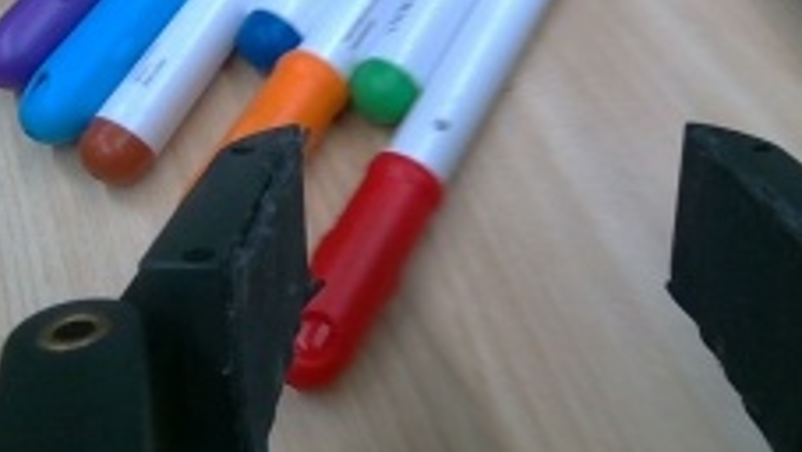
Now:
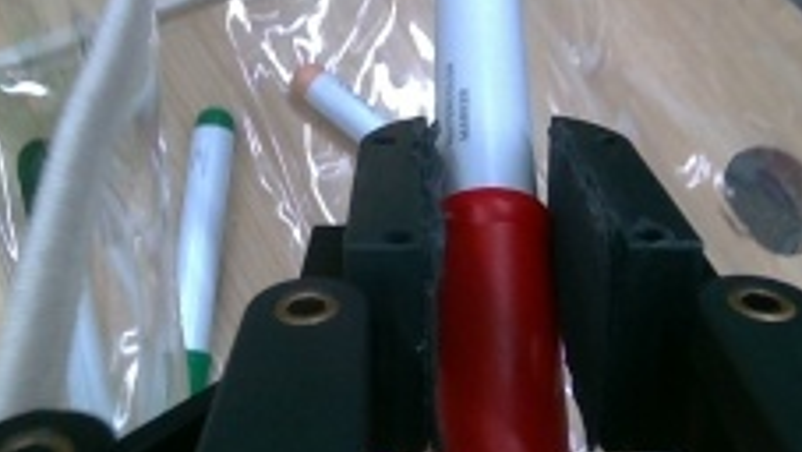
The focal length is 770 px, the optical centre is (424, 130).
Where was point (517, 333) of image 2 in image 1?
moved
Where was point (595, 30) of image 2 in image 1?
out of view
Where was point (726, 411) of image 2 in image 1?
on the gripper
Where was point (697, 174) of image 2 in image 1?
out of view
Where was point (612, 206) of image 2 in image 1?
on the gripper
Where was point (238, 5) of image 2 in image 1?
out of view
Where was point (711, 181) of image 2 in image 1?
out of view
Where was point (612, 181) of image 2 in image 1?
on the gripper
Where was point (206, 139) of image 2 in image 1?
out of view
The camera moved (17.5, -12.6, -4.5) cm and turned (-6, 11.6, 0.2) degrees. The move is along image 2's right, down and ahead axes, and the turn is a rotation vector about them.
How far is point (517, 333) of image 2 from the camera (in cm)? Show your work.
In image 1: it moved, so can't triangulate
Depth by eye ≈ 9.1 cm
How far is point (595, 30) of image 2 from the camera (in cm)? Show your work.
In image 1: out of view, so can't triangulate
Depth by eye ≈ 35.1 cm
